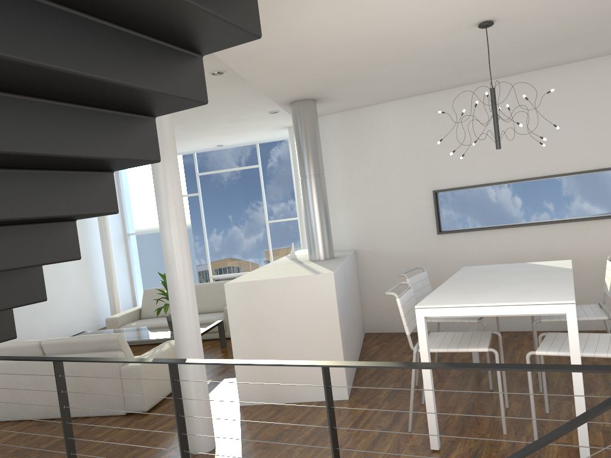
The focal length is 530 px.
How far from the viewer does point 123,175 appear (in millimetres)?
8403

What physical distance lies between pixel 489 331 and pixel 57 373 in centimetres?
227

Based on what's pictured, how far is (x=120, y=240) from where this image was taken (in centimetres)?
827

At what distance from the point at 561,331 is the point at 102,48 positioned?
4.28m

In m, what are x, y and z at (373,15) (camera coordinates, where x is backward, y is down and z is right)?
(-2.69, -1.16, 0.35)

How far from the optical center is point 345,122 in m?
5.17

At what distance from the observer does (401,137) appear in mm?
4941

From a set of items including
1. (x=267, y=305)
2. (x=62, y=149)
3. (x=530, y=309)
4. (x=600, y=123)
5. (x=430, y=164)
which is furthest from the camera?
(x=430, y=164)

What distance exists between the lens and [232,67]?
3.29 meters

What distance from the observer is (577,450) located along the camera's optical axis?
96.4 inches

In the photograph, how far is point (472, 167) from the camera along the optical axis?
4687mm

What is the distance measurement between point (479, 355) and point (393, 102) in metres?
2.40

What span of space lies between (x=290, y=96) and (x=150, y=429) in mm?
2676

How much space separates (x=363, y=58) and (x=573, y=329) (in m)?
2.09

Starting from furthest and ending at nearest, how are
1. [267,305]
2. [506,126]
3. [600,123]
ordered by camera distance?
[506,126] → [600,123] → [267,305]

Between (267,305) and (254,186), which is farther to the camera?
(254,186)

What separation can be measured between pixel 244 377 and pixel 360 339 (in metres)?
1.47

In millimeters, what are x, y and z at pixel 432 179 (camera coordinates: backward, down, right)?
(-4852, -579, 1163)

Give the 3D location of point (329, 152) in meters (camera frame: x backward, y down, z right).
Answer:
(-5.27, -0.90, 0.24)

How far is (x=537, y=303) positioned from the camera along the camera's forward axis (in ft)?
7.65

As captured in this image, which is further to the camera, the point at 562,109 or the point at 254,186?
the point at 254,186

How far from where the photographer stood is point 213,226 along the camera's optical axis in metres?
8.21

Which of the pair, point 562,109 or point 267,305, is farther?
point 562,109
